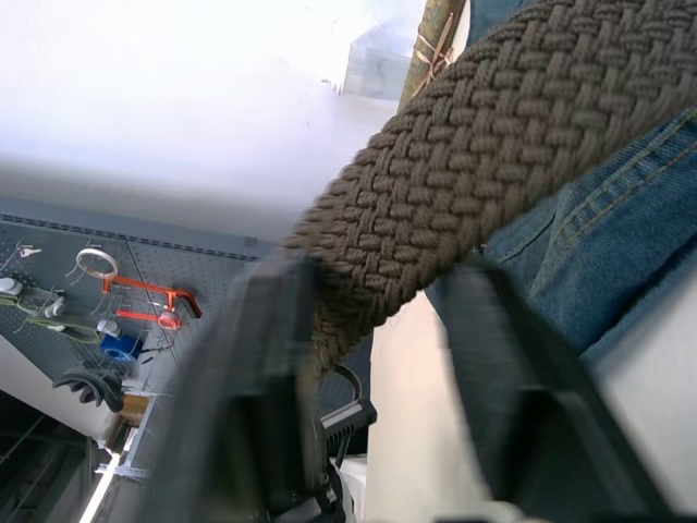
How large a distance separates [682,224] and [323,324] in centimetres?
12.7

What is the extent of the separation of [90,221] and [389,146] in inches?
37.49

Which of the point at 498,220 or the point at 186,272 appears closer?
the point at 498,220

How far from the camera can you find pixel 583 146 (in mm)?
74

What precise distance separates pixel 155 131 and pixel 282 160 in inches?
10.11

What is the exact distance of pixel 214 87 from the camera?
0.76m

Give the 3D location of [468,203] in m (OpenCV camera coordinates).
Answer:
(0.022, -0.010, 0.077)

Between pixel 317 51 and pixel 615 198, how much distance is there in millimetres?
639

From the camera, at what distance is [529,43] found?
0.248 feet

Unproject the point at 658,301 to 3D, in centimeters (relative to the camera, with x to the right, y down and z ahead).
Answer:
(10.9, 1.6, 14.5)

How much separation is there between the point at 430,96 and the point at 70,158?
1027 mm

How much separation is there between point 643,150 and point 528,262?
3.27 inches

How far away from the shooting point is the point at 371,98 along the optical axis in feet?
2.26

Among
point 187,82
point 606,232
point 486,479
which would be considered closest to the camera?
point 486,479

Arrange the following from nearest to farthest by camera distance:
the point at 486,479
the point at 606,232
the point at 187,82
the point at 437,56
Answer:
the point at 486,479 < the point at 606,232 < the point at 437,56 < the point at 187,82

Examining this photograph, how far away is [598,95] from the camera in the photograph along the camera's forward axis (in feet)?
0.24

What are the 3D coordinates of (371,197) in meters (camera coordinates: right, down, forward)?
(0.005, -0.012, 0.084)

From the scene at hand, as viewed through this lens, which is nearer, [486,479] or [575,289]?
[486,479]

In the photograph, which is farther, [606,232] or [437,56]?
[437,56]

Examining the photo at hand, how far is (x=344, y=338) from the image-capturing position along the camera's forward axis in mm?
97

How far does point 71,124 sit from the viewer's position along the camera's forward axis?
33.09 inches

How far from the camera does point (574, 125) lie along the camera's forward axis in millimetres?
74

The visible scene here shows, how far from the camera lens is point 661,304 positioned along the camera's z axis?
0.14m
